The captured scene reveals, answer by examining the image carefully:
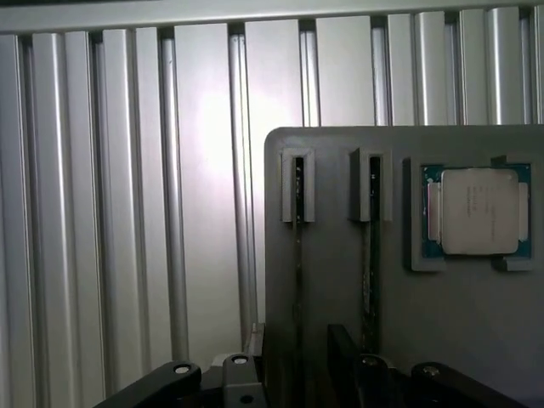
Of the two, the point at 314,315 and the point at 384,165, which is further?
the point at 314,315

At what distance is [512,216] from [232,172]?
0.471 ft

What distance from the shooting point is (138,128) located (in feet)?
0.618

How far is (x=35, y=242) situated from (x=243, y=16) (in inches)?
6.88

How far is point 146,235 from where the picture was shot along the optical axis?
0.614 feet

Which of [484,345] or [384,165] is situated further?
[484,345]

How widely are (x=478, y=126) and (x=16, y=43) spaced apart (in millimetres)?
260

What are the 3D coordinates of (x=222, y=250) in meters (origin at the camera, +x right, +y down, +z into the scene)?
(-0.027, 0.024, 0.186)

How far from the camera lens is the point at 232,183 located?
0.610 ft

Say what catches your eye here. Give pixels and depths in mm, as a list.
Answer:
- ram (373, 183): 158 mm
- processor chip (476, 211): 162 mm

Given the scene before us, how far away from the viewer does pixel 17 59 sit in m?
0.188

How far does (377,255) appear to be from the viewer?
169mm

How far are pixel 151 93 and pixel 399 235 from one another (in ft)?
0.514

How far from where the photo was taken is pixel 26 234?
7.40 inches

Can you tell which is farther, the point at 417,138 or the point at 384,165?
the point at 417,138

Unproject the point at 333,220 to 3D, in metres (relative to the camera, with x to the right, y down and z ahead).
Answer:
(0.033, 0.007, 0.177)

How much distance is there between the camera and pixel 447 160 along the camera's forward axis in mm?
171

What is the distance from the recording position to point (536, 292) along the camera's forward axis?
17.5 centimetres
